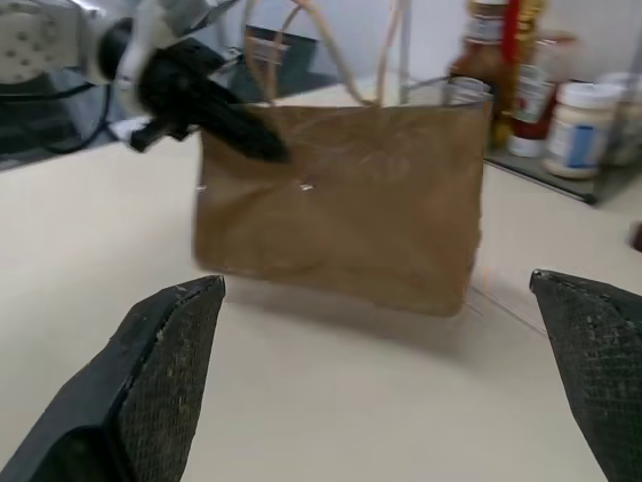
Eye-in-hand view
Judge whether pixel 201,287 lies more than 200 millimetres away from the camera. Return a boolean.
false
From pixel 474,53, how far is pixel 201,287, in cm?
They're about 56 centimetres apart.
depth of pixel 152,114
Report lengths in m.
It's roughly 0.32 metres from the lens.
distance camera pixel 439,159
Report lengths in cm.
28 centimetres.
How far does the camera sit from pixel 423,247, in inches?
11 inches or so.
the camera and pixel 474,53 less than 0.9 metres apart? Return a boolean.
true
